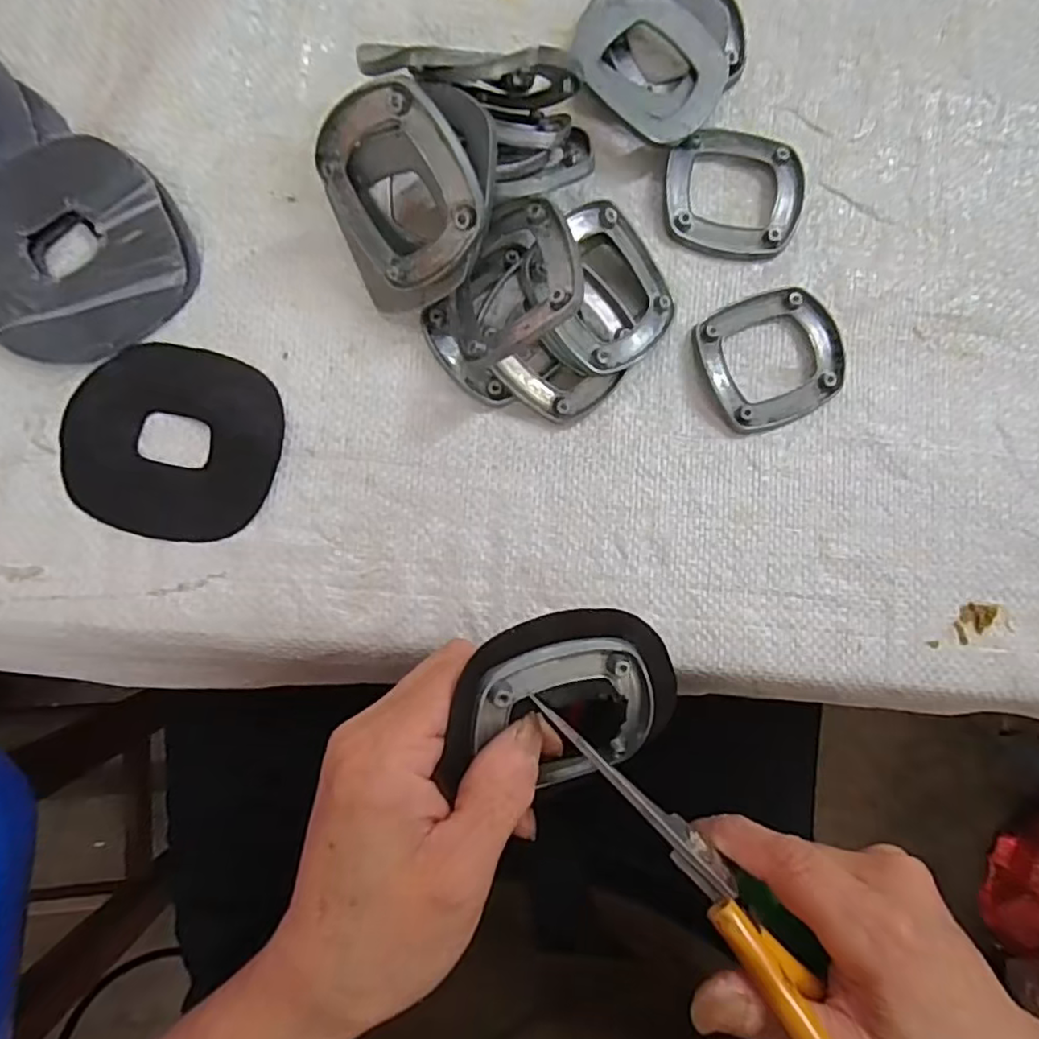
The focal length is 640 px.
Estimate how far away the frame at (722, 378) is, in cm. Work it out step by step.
Opposite edges: (707, 386), (838, 329)
Real size: about 6.2 cm
Size in the image = sqrt((838 - 707)^2 + (386 - 329)^2) = 143 px
Distance from the camera = focal length * real size / size in the image = 640 * 6.2 / 143 = 27.7 cm
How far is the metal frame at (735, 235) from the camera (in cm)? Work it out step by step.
Opposite edges: (663, 194), (804, 194)
Real size: about 6.2 cm
Size in the image = 804 - 663 = 141 px
Distance from the camera = focal length * real size / size in the image = 640 * 6.2 / 141 = 28.1 cm
